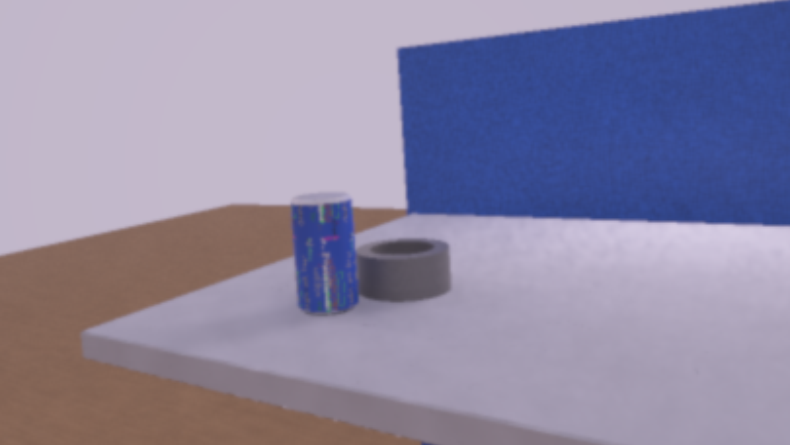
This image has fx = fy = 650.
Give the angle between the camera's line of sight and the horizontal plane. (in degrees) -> 10°.
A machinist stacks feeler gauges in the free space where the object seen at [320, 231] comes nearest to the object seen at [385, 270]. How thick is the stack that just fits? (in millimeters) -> 15 mm.
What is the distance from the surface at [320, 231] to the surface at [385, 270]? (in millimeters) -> 93 mm.
